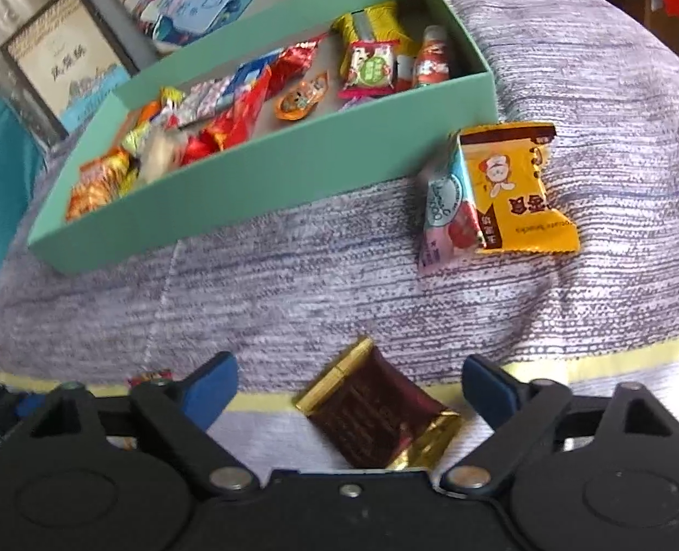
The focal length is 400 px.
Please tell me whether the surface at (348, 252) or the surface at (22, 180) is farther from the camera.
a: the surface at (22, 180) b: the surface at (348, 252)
a
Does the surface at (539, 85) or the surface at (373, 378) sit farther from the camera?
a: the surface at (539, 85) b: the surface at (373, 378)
a
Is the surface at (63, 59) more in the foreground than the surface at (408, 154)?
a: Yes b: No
b
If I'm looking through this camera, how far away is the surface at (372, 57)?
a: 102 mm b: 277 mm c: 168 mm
b
